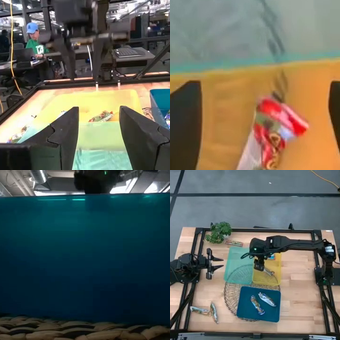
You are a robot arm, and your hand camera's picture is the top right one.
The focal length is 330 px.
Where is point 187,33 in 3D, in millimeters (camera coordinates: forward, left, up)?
(263, 54, 42)

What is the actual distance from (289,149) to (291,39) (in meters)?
0.088

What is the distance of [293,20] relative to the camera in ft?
0.883

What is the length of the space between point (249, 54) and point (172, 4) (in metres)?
0.075

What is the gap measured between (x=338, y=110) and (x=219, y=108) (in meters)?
0.179

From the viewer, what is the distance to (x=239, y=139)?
0.273m

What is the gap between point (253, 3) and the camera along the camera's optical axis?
0.871 ft

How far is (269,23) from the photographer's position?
0.266 meters

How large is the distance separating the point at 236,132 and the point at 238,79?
4.3 centimetres

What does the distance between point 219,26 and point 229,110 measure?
68mm

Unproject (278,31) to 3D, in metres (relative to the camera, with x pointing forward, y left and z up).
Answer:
(0.268, -0.018, 0.044)

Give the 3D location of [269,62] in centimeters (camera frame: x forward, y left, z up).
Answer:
(26.9, -1.2, 1.8)

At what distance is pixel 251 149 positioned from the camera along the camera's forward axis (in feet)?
0.839

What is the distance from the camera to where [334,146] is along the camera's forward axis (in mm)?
277

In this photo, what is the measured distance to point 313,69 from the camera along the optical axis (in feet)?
0.894

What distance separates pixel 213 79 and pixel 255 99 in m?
0.038

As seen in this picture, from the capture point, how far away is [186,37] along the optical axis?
0.263m

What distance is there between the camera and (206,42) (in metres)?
0.263
